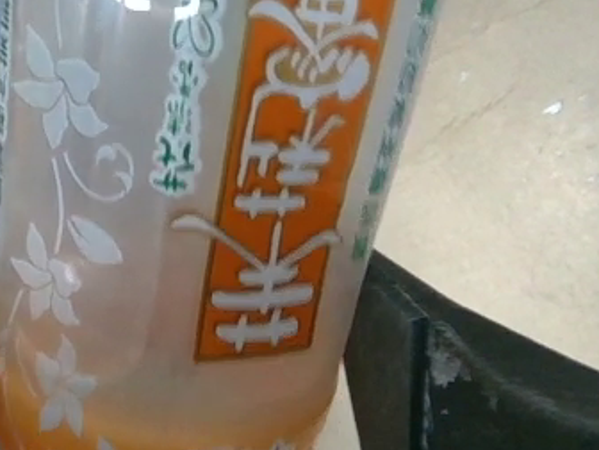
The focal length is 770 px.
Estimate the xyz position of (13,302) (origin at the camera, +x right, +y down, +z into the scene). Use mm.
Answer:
(-42, 11, 108)

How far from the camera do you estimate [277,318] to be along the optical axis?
0.108 m

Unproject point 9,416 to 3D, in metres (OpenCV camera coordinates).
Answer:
(-0.044, 0.029, 0.114)

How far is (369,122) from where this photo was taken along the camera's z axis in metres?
0.100

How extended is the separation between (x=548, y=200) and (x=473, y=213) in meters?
0.035

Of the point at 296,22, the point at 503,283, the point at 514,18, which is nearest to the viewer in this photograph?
the point at 296,22

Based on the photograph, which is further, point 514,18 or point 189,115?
point 514,18

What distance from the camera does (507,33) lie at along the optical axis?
41.5 centimetres

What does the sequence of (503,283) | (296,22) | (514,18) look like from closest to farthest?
(296,22) → (503,283) → (514,18)

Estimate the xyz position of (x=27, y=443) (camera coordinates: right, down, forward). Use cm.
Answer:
(-4.1, 3.3, 11.2)

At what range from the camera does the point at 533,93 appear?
40.1 centimetres

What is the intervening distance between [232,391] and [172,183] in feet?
0.108

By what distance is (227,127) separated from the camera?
0.303 feet

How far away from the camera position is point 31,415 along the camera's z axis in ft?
0.363

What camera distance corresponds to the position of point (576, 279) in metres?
0.371

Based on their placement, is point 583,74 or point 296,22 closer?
point 296,22

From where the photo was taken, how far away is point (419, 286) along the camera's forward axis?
0.121 metres

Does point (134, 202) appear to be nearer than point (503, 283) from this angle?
Yes

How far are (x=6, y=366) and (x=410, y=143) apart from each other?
1.107ft

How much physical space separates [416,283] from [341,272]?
0.67 inches

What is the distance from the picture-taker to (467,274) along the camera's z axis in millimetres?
396
